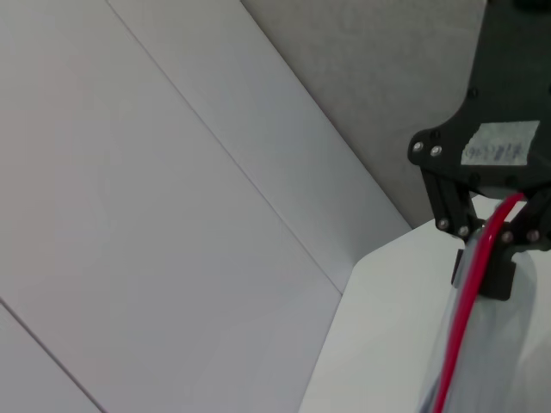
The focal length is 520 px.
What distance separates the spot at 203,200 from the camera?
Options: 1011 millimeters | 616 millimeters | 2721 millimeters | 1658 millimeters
616 millimeters
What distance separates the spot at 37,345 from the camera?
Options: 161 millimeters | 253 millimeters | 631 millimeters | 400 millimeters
400 millimeters
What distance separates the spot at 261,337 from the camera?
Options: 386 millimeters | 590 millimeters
590 millimeters
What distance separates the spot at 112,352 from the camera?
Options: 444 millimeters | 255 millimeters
444 millimeters
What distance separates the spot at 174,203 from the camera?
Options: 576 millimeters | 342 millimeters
576 millimeters
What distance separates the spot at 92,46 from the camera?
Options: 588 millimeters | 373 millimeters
588 millimeters
